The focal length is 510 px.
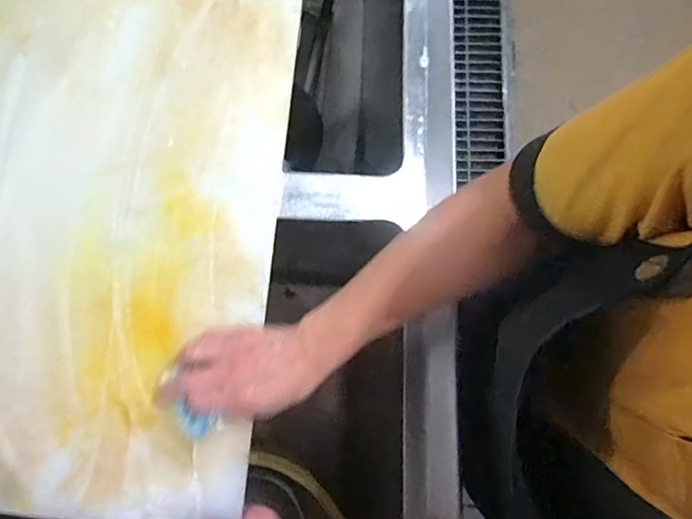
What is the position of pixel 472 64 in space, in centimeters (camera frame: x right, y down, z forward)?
(33.6, -53.1, 141.6)

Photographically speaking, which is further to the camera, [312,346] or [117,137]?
[117,137]

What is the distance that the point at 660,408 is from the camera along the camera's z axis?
0.805 feet

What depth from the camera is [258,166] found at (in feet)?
1.773

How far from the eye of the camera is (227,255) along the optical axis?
1.663 feet

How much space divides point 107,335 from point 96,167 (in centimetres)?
18.2

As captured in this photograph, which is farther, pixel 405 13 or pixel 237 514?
pixel 405 13

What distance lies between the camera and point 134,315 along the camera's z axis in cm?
49.7

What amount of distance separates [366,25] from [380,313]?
2.826 ft

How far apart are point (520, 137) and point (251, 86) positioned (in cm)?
102.3

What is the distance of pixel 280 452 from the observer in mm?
698

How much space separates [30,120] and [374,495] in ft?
2.061

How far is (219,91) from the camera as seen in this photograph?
0.540 m

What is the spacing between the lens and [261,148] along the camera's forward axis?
543mm

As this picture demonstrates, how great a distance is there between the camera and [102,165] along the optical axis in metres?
0.523

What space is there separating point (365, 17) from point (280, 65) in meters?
0.631

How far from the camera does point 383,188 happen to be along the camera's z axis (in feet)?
1.822

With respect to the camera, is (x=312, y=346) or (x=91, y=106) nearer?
(x=312, y=346)

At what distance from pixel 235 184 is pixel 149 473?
0.953ft

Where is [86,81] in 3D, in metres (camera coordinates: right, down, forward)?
(-0.288, -0.197, 0.527)

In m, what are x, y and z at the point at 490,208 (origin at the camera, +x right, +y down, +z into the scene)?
(0.101, -0.037, 0.380)

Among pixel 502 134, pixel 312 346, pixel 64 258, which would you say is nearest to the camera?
pixel 312 346

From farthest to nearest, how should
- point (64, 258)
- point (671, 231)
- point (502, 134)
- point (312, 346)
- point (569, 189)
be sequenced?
point (502, 134) → point (64, 258) → point (312, 346) → point (569, 189) → point (671, 231)
